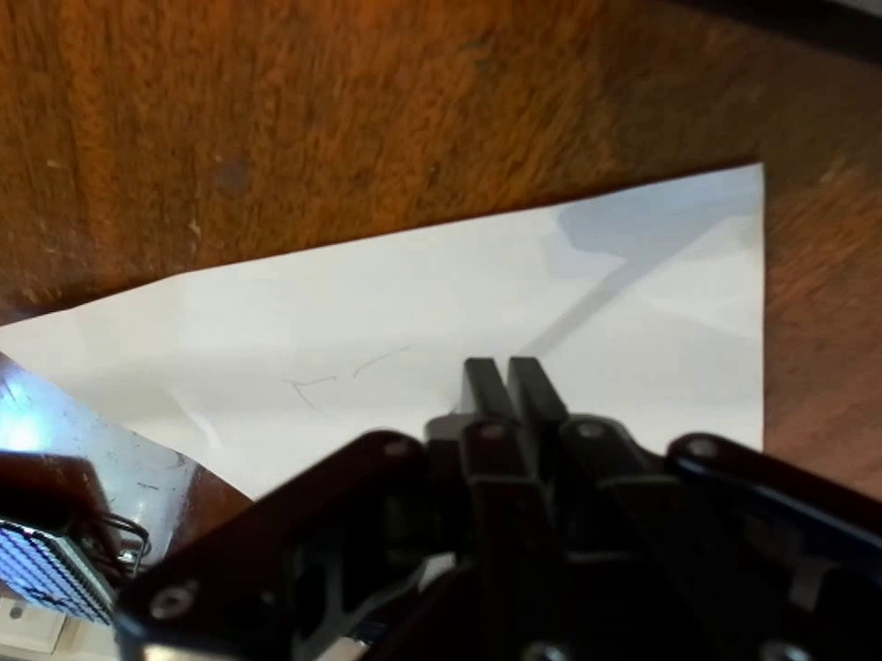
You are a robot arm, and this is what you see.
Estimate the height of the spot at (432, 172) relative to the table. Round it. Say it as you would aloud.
Zero inches.
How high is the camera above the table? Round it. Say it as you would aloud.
Five inches.
